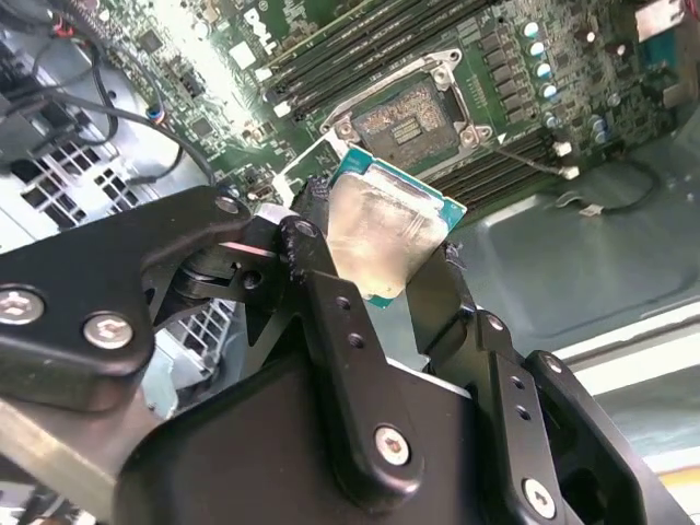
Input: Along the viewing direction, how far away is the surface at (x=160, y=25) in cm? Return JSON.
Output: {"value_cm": 26.3}
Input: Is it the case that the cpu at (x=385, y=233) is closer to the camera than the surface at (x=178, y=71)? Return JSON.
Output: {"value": true}
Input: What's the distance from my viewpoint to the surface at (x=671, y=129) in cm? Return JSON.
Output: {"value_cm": 29.2}
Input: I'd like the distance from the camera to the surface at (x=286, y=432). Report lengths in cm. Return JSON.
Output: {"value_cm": 6.4}
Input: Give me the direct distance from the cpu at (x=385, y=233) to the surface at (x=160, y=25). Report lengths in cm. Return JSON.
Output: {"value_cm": 22.0}
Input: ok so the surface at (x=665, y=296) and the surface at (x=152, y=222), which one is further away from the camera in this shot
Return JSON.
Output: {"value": "surface at (x=665, y=296)"}
